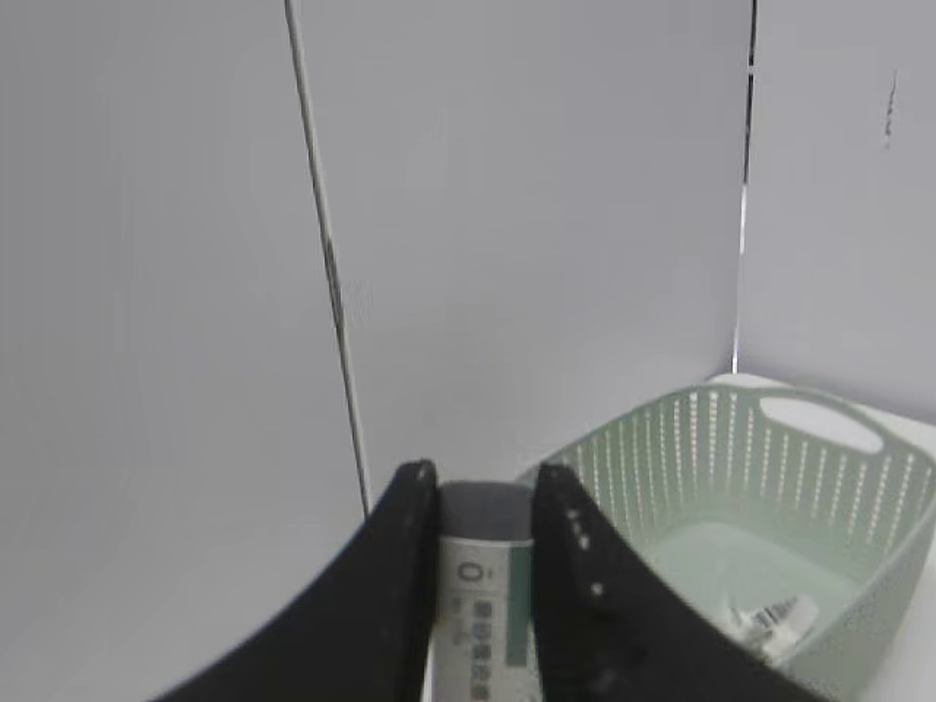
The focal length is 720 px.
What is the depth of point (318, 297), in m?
0.341
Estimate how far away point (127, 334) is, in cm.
28.6
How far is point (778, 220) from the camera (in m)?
0.584
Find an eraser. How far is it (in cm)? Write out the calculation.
Pixel: (486, 616)
Edges: (439, 591), (528, 591)
Span in pixels = 528 - 439 = 89 px
Physical span: about 1.3 cm
Distance = focal length * physical span / span in pixels = 720 * 1.3 / 89 = 10.5 cm
